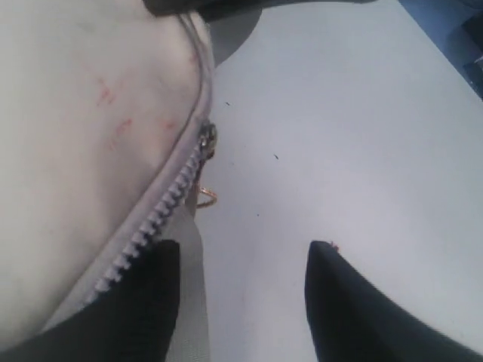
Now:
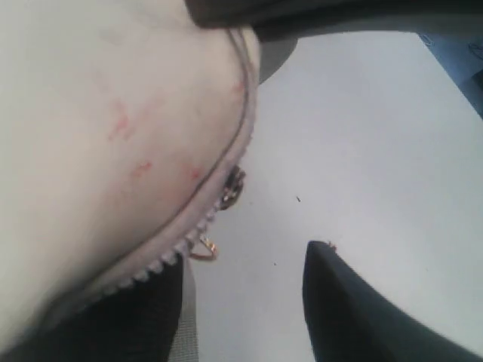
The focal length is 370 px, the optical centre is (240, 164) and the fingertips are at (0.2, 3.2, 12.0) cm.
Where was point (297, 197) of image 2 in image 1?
[275, 154]
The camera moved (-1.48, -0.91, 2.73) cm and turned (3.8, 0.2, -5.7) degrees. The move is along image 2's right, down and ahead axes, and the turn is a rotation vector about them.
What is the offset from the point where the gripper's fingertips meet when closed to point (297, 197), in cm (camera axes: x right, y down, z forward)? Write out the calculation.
Match in image 1: (275, 154)
Lens distortion: small
Corrected for the turn = (275, 154) rotated by (-3.8, -0.2, 5.7) degrees = (273, 182)
Shift in x = 273 − 297 = -24 px
Pixels from centre = 273 − 240 = 33 px
Depth = (focal length × move right − pixels from centre × move ahead) / shift = (370 × (-1.48) − 33 × 2.73) / (-24) = (-547.6 − 90.09) / (-24) = -637.69 / (-24) = 26.6 cm
Right of the camera = (x − centre x) × depth / focal length = (297 − 240) × 26.6 / 370 = 4.1 cm
Down from the camera = (y − centre y) × depth / focal length = (197 − 164) × 26.6 / 370 = 2.4 cm
From the fingertips = (right, down, depth) − fingertips = (4.1, 2.4, 26.6) − (0.2, 3.2, 12.0) = (3.9, -0.8, 14.6) cm
Between the fingers? no
